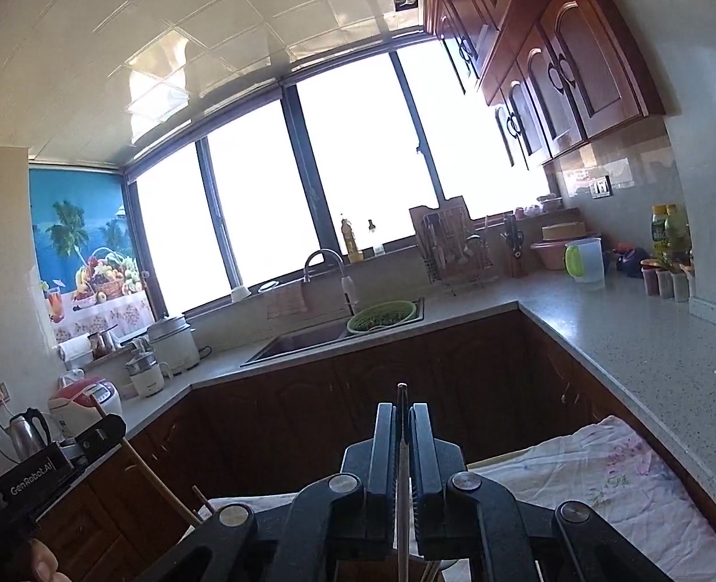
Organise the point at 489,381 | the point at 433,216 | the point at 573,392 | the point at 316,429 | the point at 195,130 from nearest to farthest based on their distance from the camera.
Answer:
1. the point at 573,392
2. the point at 489,381
3. the point at 316,429
4. the point at 433,216
5. the point at 195,130

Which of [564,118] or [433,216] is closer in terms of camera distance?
[564,118]

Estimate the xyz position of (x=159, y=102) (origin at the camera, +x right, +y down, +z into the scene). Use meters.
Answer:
(-1.168, -1.099, 1.593)

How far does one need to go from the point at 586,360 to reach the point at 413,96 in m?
1.74

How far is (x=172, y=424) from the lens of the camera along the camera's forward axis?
1.25 meters

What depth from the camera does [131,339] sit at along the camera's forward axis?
1866 mm

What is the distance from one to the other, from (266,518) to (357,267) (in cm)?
170.9

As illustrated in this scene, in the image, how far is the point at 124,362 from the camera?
159.6 centimetres

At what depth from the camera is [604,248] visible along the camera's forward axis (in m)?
1.31

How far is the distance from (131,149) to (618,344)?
2.81 metres

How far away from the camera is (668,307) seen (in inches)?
24.30

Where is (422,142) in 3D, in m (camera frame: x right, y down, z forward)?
(0.333, -0.819, 1.806)

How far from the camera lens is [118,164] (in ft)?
6.67

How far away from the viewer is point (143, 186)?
2154 mm

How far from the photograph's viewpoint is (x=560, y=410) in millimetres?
828

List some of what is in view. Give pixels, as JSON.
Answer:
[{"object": "thin metal chopstick", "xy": [402, 530]}]

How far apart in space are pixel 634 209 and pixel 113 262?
2.75 meters

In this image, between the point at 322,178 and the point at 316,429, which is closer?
the point at 316,429
